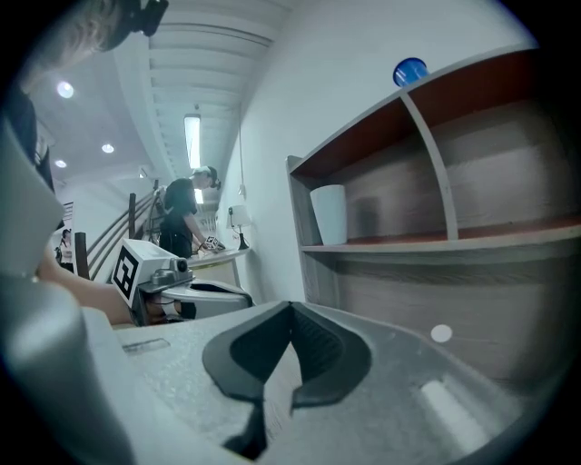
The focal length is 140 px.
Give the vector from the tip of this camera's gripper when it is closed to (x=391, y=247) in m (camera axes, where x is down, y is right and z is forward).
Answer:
(-0.032, 0.150, 0.064)

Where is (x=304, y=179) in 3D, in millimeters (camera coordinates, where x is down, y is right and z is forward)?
(-158, 38, 391)

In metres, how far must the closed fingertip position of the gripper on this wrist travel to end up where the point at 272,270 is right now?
0.849

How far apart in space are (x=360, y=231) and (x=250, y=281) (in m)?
1.399

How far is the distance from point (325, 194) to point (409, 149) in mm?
216

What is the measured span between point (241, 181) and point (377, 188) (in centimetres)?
142.7

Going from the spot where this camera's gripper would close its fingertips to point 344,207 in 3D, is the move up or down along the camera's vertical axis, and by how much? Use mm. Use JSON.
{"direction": "up", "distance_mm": 106}

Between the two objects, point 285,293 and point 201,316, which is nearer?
point 201,316

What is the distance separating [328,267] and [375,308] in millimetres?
179

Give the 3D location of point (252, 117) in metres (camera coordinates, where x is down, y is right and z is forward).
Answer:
(-1.062, -0.359, 1.022)

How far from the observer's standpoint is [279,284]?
863 millimetres

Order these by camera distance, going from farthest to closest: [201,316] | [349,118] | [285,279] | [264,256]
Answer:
[264,256], [285,279], [349,118], [201,316]

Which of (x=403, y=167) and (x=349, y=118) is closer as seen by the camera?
(x=403, y=167)

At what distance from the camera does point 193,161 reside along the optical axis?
72.61 inches

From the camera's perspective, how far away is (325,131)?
40.8 centimetres

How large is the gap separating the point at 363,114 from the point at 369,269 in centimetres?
34.0

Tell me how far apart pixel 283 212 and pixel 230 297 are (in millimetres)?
612

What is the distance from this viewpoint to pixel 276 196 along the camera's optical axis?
76.8 centimetres

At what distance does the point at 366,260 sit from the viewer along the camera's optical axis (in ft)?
1.077

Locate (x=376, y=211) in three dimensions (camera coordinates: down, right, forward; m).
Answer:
(-0.053, 0.206, 0.303)

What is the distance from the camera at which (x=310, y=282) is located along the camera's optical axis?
14.31 inches

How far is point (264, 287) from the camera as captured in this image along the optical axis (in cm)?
109.6

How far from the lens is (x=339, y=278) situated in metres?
0.411

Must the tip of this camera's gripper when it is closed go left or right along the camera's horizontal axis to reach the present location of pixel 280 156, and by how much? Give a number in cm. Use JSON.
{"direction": "left", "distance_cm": 5.7}

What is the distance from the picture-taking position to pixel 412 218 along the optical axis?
0.764 feet

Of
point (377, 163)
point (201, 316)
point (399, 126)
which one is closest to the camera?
point (201, 316)

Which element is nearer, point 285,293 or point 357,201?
point 357,201
